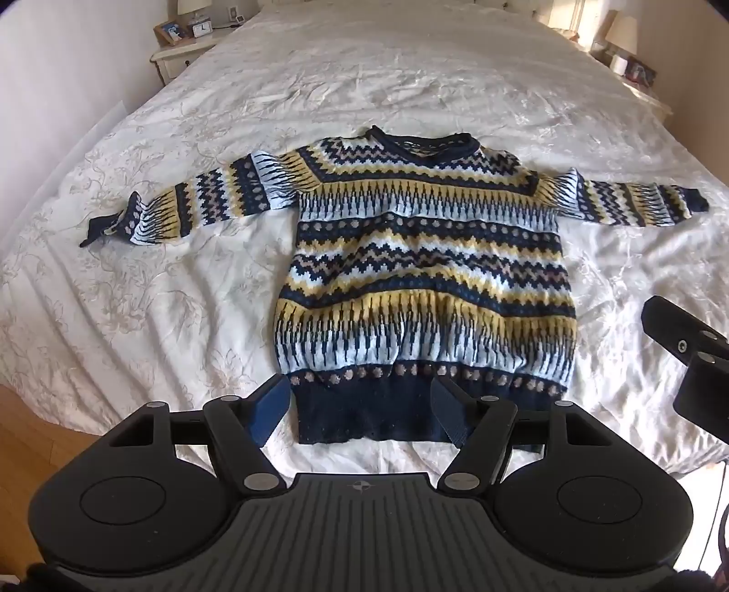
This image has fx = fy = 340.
How far would I have to move to get from the navy hem near <365, 415> to the small knitted sweater near <424, 273> in a straight line? No need to be exact.
Answer: 17 cm.
Looking at this photo, what's the depth of the navy hem near <365, 415>? No need to be exact.
Answer: 34 cm.
Estimate depth: the small knitted sweater near <424, 273>. No need to be exact.
Answer: 38 cm.
i need the depth for the point at <406, 358>
No need to be exact.
Answer: 35 cm.
Tell me how far into the scene the point at <73, 280> sits, measured from the camera. No need to be exact.
Answer: 37 cm.
depth of the point at <164, 105>
No need to be exact.
Answer: 64 cm.
